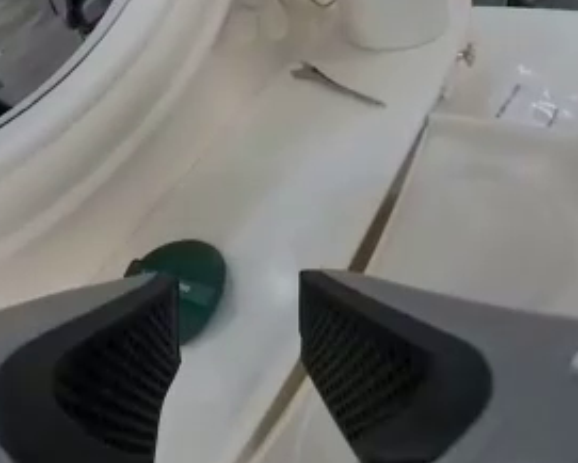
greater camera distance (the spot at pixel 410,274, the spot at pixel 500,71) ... spot at pixel 500,71
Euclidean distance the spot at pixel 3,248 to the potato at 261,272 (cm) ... No potato in this image
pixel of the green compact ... 190,276
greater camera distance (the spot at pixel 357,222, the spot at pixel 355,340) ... spot at pixel 357,222
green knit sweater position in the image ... Not in the image
